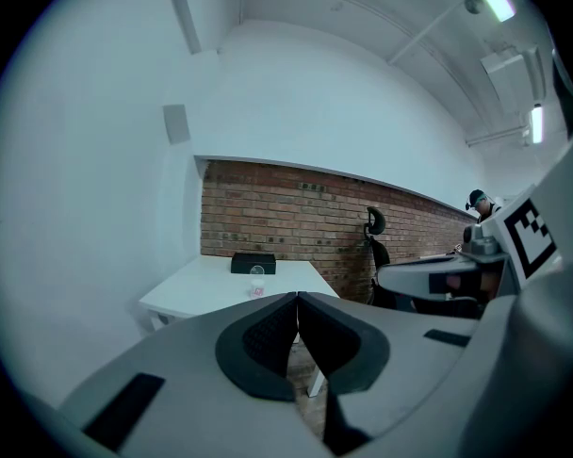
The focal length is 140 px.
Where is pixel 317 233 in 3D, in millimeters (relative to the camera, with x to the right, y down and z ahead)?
(230, 33, 1051)

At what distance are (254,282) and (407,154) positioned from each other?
5.124 feet

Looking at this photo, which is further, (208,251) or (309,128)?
(208,251)

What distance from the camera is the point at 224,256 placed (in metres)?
0.974

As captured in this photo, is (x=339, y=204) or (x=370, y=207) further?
(x=339, y=204)

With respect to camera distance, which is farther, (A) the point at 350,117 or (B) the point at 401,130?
(B) the point at 401,130

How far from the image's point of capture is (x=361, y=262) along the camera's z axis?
1138 millimetres

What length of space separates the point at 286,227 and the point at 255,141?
0.602 m

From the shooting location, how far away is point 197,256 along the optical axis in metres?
0.890

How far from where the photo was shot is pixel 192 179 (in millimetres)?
776

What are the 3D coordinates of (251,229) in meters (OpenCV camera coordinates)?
(-0.247, 0.004, 0.980)

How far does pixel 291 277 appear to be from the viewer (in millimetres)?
761

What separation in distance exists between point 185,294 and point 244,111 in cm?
103.9

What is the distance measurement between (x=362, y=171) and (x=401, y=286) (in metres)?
1.012

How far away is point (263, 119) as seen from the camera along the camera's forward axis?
0.752m

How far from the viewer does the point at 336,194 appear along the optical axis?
3.414 feet

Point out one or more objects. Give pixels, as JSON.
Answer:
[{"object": "person", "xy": [478, 201]}]

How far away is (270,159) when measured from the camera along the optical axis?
80.2cm
